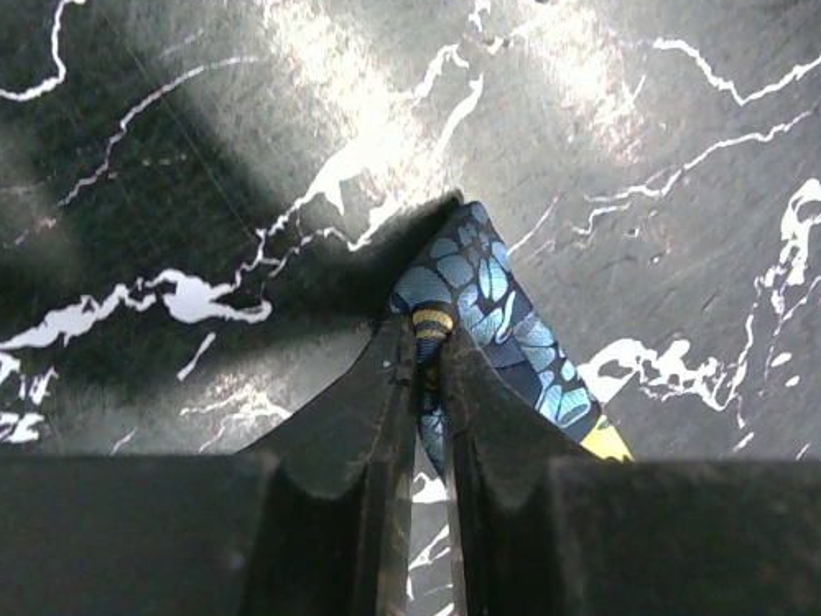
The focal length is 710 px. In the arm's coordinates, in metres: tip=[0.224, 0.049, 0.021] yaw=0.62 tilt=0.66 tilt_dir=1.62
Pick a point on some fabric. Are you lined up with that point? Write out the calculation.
Fabric: at (458, 287)
Where the gripper would land, going straight down: (410, 316)
Gap right in the image ≈ 0.004 m
Gap up in the image ≈ 0.012 m
Image right, in the arm's axes = (cos(yaw), sin(yaw)) = (cos(0.62), sin(0.62)) = (0.814, 0.581)
Image up, in the arm's axes = (-sin(yaw), cos(yaw)) = (-0.581, 0.814)
Move = gap right × image right + gap up × image up = 0.004 × (0.814, 0.581) + 0.012 × (-0.581, 0.814) = (-0.004, 0.012) m
Goal = tip + move = (0.224, 0.049) + (-0.004, 0.012) = (0.220, 0.061) m
Distance to move = √((-0.004)² + 0.012²) = 0.013 m
Lined up (within 0.02 m)? 0.013 < 0.02, so yes
